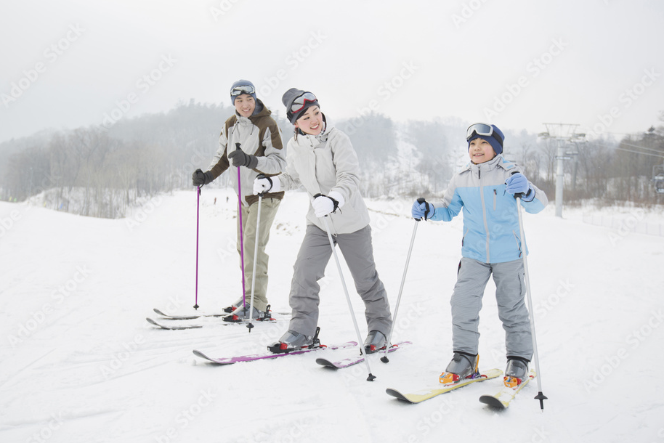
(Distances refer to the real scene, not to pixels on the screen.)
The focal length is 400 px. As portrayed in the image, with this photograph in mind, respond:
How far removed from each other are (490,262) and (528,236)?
13.9 m

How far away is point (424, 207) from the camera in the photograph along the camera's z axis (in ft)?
9.25

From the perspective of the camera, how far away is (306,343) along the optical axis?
3091 millimetres

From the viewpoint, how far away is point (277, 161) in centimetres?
395

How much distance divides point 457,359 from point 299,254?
137cm

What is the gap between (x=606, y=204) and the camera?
33.7 meters

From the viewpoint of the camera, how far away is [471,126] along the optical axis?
2.76 m

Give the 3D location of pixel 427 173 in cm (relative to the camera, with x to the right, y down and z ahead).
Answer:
(1849, -939, 7797)

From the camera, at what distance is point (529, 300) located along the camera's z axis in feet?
7.79

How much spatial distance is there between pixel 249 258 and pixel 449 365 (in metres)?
2.23

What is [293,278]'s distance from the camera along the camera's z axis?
10.4ft

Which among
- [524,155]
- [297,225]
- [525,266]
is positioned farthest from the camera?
[524,155]

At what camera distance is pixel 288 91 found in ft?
10.1

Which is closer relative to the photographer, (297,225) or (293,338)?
(293,338)

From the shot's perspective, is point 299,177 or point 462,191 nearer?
point 462,191

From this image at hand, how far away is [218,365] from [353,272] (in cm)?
119

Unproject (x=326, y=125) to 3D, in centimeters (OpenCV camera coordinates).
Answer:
(-4, -75, 312)

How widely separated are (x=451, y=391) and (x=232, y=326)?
2114 mm

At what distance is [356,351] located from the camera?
10.4 feet

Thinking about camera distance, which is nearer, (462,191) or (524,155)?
(462,191)

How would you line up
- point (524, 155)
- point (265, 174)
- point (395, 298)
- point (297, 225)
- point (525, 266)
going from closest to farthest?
1. point (525, 266)
2. point (265, 174)
3. point (395, 298)
4. point (297, 225)
5. point (524, 155)

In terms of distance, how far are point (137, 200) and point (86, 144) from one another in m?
10.4

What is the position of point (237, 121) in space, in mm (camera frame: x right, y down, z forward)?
(-965, -1014, 4040)
